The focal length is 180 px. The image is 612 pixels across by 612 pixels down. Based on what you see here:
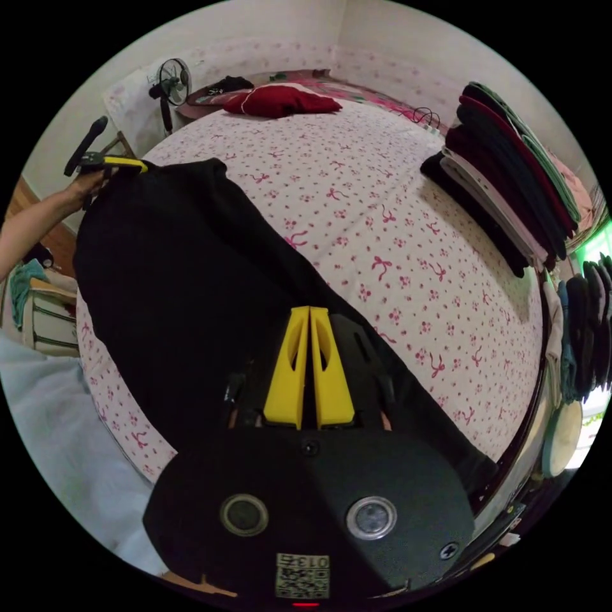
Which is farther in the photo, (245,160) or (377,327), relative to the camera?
(245,160)

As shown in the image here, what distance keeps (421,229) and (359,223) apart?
0.119 m

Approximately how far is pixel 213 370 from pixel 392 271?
0.251m

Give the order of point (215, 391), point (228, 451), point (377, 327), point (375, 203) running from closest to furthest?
point (228, 451)
point (215, 391)
point (377, 327)
point (375, 203)

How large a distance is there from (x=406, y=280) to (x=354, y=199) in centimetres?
15.6

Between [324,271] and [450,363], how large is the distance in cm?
22.2

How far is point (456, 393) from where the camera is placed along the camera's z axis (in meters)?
0.188

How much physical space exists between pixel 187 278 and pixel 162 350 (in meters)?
0.089

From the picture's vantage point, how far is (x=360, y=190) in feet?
0.862

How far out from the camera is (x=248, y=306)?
0.601 feet

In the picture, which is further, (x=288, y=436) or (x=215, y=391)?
(x=215, y=391)

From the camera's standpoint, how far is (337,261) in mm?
222

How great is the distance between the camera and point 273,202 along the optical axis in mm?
241

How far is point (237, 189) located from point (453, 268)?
37.1cm

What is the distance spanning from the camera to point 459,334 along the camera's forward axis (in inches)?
8.30

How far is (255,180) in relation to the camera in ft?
0.830

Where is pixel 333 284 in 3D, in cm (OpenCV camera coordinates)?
(3.3, -3.1, 21.4)

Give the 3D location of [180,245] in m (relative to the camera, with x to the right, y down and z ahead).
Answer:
(-0.168, -0.086, 0.194)

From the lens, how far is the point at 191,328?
0.172 metres

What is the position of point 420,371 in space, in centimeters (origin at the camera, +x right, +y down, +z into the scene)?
(14.6, 8.0, 19.4)

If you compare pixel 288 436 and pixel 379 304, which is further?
pixel 379 304

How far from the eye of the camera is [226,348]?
172 millimetres

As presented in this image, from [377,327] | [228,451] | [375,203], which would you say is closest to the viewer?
[228,451]
